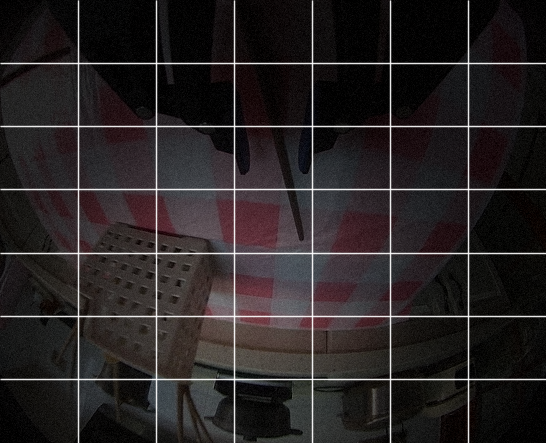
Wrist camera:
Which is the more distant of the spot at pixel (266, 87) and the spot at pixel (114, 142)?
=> the spot at pixel (114, 142)
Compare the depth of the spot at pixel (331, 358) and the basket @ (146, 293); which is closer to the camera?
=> the basket @ (146, 293)
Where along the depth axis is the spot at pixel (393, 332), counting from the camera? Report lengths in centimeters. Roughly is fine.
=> 36cm
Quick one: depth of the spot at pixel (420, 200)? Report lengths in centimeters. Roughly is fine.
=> 16cm
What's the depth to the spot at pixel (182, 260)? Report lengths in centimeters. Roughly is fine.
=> 19cm
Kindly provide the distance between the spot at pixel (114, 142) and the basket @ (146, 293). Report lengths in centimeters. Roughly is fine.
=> 14cm
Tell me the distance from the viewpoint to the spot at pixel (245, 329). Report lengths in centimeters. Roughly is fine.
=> 37cm
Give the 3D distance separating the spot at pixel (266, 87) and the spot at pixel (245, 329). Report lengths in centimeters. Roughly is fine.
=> 40cm
